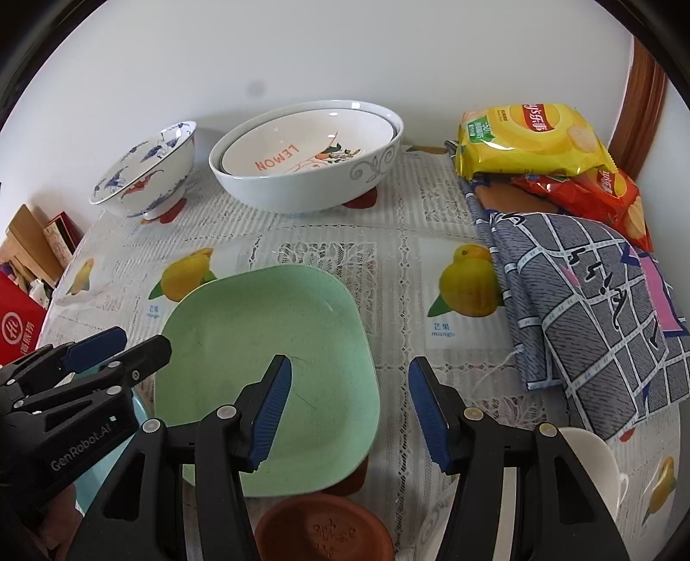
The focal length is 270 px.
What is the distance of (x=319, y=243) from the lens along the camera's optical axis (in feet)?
0.724

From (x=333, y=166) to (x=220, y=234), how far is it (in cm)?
14.2

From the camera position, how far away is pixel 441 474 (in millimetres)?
126

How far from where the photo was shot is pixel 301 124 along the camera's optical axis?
0.919ft

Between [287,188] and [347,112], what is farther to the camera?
[347,112]

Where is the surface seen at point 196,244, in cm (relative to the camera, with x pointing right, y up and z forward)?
(-16.0, 5.2, 23.8)

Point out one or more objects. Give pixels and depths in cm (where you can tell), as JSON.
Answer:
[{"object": "large white bowl", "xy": [311, 173], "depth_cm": 17.2}, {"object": "brown clay saucer", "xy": [324, 531]}, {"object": "grey checked cloth", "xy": [582, 302]}, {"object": "blue-and-red patterned bowl", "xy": [147, 168]}, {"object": "green square plate", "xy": [237, 338], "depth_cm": 17.7}, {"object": "white cup", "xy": [591, 462]}]

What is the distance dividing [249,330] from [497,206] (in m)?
0.250

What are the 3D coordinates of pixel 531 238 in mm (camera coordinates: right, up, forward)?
(127, 39, 152)

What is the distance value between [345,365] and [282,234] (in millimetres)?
129

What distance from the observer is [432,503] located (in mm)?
116

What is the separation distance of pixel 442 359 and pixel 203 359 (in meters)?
0.167

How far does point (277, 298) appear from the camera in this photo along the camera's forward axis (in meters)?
0.181

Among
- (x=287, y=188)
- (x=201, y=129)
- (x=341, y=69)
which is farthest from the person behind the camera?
(x=201, y=129)

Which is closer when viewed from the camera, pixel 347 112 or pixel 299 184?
pixel 299 184

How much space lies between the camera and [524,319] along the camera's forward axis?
0.488ft

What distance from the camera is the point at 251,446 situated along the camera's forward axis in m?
0.064

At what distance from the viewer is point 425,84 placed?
0.851 ft
